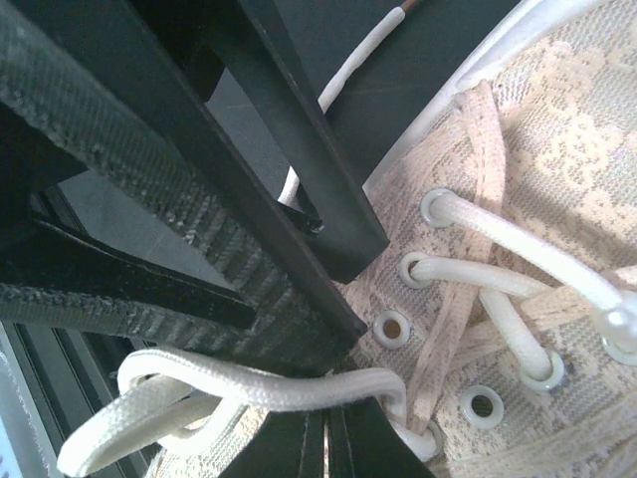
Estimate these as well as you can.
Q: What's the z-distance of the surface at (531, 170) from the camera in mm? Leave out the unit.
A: 95
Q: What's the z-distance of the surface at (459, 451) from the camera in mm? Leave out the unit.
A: 77
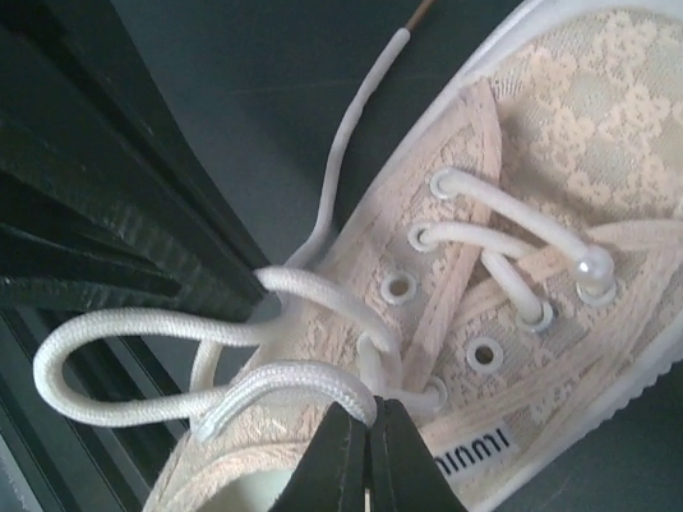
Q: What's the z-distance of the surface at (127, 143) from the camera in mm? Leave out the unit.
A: 92
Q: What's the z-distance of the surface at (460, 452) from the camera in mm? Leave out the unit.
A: 116
